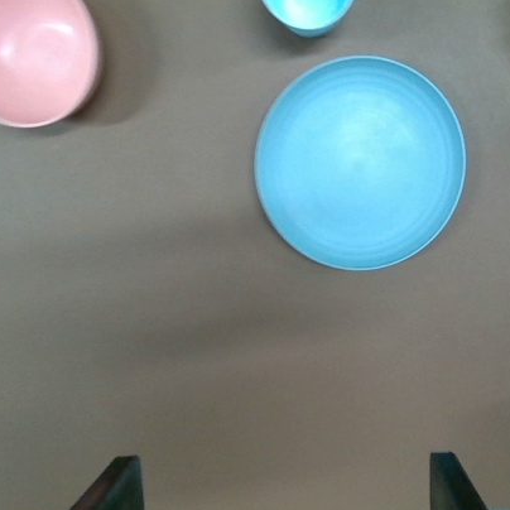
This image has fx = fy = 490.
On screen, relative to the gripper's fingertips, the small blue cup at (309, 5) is higher.
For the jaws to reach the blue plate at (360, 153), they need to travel 5.4 centimeters to the right, 14.9 centimeters up and 34.0 centimeters forward.
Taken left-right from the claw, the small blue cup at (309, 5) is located 0.4 centimeters to the right.
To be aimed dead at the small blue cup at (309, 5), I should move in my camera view up.
